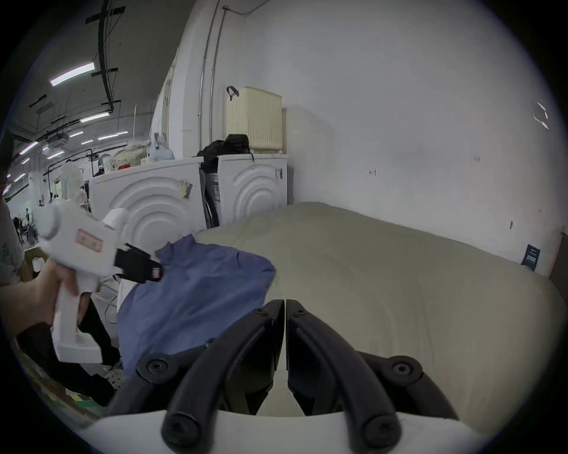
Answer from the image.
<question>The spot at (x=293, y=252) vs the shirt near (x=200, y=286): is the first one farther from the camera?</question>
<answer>Yes.</answer>
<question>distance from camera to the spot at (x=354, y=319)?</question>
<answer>Approximately 27.6cm.</answer>
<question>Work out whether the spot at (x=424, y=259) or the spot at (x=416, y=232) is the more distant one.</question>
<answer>The spot at (x=416, y=232).</answer>
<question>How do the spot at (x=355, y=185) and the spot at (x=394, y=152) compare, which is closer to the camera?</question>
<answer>The spot at (x=394, y=152).</answer>
